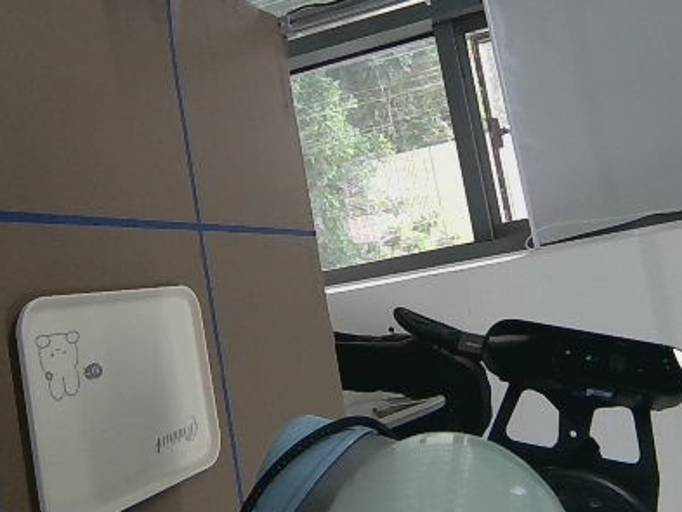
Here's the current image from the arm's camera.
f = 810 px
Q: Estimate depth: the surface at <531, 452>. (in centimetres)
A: Approximately 36.2 centimetres.
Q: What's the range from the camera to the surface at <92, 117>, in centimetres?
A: Maybe 91.5 centimetres.
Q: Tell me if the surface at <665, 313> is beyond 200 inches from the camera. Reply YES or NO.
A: NO
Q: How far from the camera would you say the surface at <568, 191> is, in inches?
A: Somewhere near 100.1 inches.
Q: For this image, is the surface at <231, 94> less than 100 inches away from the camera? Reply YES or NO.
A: YES
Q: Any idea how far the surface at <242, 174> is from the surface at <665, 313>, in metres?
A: I get 1.469 metres.
